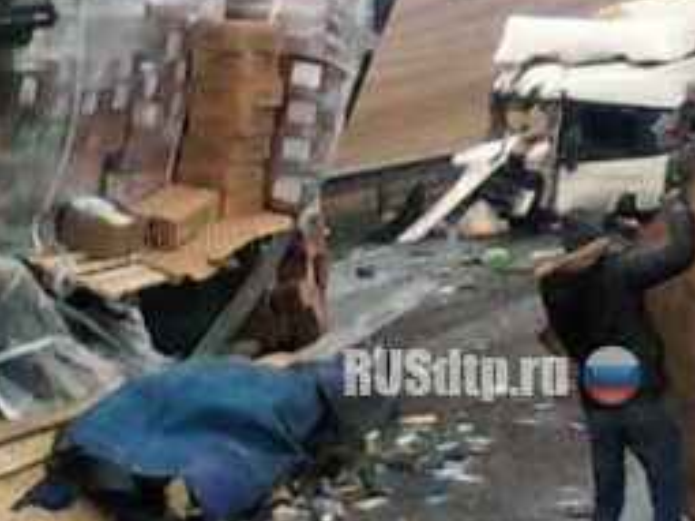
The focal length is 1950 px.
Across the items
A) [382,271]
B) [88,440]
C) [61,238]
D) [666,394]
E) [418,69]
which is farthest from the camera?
[418,69]

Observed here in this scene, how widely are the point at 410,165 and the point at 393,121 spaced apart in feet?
55.0

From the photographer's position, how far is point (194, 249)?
13243 millimetres

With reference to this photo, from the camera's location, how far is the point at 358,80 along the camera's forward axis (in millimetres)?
15280

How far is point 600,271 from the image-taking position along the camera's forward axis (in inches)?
310

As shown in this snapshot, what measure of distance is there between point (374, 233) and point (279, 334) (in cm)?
906

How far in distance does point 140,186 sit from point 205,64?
103 cm

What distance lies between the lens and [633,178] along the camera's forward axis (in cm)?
2217

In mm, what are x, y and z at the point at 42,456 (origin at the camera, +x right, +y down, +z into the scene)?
(-1631, 1052, 10634)

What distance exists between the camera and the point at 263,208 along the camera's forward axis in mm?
14456

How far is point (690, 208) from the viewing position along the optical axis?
798 cm

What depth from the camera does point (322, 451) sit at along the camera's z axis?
10.9 meters

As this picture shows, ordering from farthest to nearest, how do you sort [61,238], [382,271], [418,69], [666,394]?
[418,69], [382,271], [61,238], [666,394]

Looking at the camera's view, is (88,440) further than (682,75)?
No

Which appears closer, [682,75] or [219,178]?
[219,178]

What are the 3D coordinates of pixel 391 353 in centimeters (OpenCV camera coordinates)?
(34, 71, 1500)

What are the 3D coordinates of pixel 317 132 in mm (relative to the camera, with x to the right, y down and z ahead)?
(-220, -948, 14492)

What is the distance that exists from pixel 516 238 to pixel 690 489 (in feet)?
47.4

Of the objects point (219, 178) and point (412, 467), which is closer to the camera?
point (412, 467)

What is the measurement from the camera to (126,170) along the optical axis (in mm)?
13374

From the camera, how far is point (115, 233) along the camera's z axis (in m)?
12.8

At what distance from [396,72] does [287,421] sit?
4862 cm

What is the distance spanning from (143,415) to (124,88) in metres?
3.58
